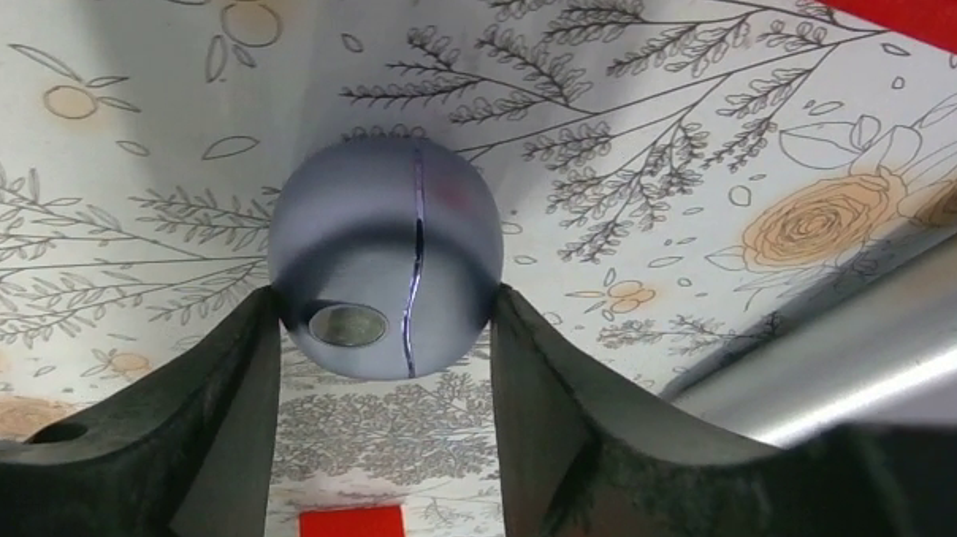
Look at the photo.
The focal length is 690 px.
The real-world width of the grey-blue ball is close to 4.7 cm.
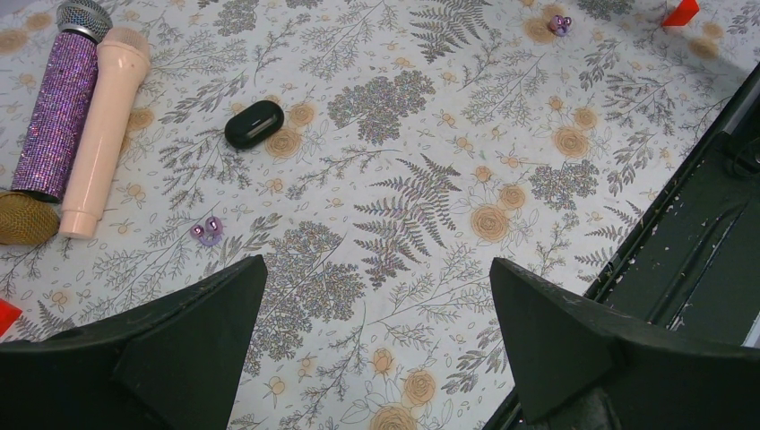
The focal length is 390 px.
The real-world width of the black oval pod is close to 3.9 cm.
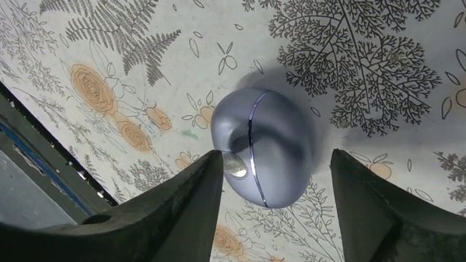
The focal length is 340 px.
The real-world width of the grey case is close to 3.6 cm.
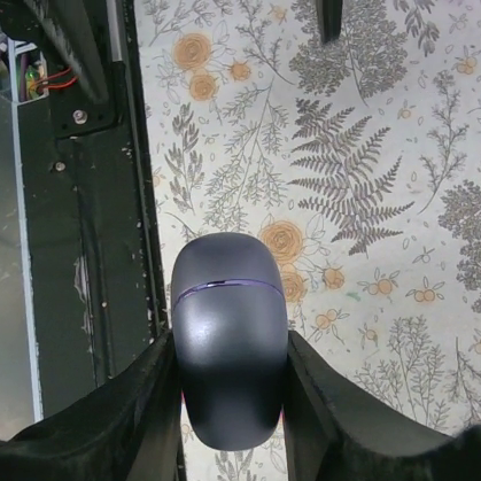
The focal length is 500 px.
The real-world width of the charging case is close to 2.5 cm.
